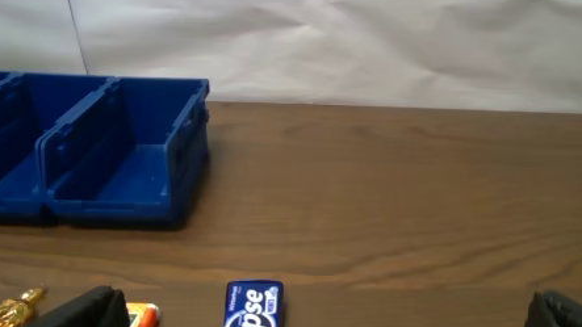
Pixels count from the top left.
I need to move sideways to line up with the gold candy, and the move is 0.206 m to the left.
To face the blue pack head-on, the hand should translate 0.051 m to the left and 0.143 m down.
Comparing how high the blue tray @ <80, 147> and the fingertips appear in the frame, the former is higher.
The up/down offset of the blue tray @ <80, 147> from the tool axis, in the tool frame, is 0.096 m down.
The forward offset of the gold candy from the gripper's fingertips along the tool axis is 0.117 m.
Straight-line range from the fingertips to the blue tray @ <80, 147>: 0.356 m.
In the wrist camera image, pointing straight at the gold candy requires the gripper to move down.
